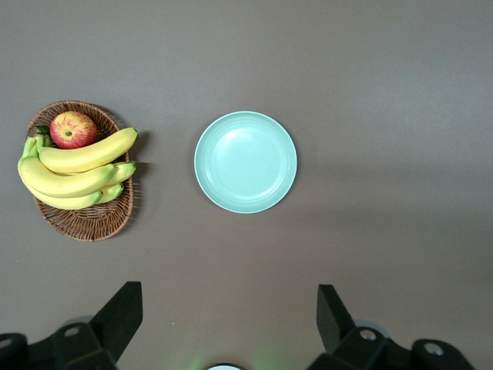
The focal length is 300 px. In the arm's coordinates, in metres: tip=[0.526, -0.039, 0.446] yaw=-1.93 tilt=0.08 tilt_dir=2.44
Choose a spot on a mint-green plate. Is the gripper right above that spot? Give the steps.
Mint-green plate: pixel (245, 162)
Spot straight below the gripper: (249, 183)
Gap right in the picture: about -0.008 m
Gap up in the picture: about 0.042 m
Picture right, in the arm's axes = (cos(yaw), sin(yaw)) = (cos(-1.93), sin(-1.93)) = (-0.352, -0.936)
Picture up, in the arm's axes = (-sin(yaw), cos(yaw)) = (0.936, -0.352)
Move = gap right * picture right + gap up * picture up = -0.008 * (-0.352, -0.936) + 0.042 * (0.936, -0.352) = (0.042, -0.007) m
New position = tip + move = (0.526, -0.039) + (0.042, -0.007) = (0.568, -0.046) m
Length of the move = sqrt(0.042^2 + (-0.007)^2) = 0.043 m
Lined up (within 0.02 m)? 0.043 >= 0.02, so no
